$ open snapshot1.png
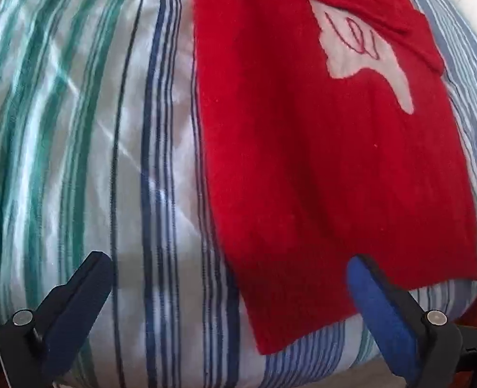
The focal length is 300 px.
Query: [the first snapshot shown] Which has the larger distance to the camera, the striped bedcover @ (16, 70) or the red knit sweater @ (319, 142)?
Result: the red knit sweater
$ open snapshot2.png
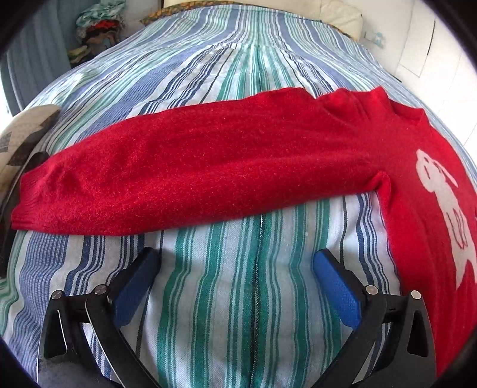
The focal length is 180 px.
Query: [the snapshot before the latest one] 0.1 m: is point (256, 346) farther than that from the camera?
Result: yes
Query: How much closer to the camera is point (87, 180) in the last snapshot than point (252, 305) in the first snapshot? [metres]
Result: 0.044 m
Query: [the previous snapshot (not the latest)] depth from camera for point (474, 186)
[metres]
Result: 0.307 m
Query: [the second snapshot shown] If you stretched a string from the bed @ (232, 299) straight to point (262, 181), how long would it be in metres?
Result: 0.064 m
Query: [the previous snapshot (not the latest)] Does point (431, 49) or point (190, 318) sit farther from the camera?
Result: point (431, 49)
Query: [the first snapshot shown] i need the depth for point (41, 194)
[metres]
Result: 0.114 m
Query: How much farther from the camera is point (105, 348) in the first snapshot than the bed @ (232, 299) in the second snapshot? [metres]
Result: 0.034 m
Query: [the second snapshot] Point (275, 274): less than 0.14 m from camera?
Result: yes
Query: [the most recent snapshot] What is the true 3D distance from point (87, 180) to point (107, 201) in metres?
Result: 0.031 m
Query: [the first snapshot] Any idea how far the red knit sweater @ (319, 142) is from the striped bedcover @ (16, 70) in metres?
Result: 0.194 m
